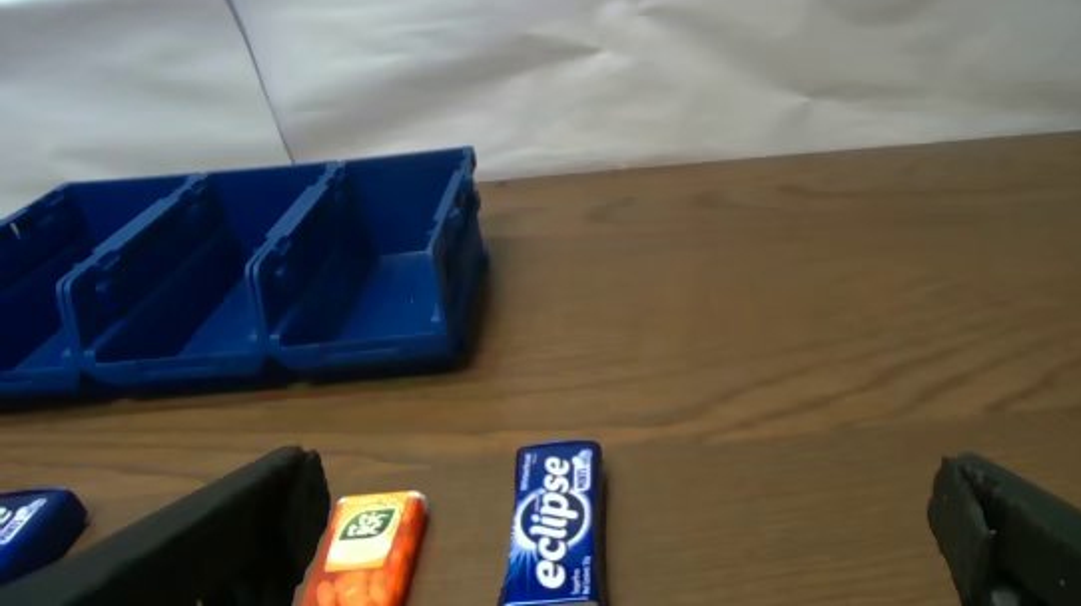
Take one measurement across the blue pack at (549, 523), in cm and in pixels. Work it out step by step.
Real size ≈ 3.6 cm
Endpoints: (513, 523), (603, 523)
Apparent size = 603 − 513 = 90 px
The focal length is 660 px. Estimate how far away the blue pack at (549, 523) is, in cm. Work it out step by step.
Depth = focal length × real size / apparent size = 660 × 3.6 / 90 = 26.4 cm
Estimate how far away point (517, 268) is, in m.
0.477
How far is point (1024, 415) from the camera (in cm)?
32.3
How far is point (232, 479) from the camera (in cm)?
8.0
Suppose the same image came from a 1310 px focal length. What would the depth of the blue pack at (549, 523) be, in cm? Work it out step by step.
Depth = focal length × real size / apparent size = 1310 × 3.6 / 90 = 52.4 cm
